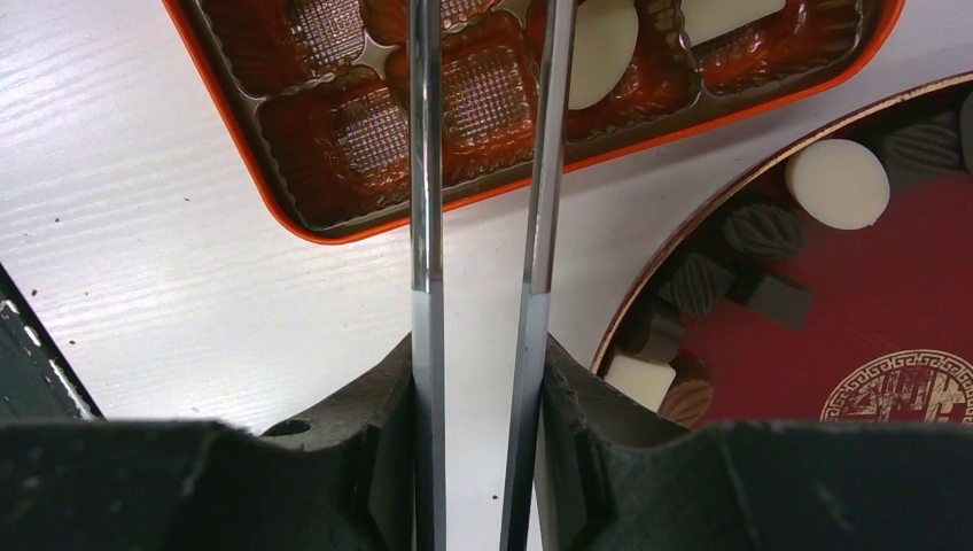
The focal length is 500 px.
The approach-axis offset between the TCP and the chocolate near (764, 292) is 3.1cm.
The arm's lateral step to align the jaws with the chocolate near (764, 292) is 10.7cm right.
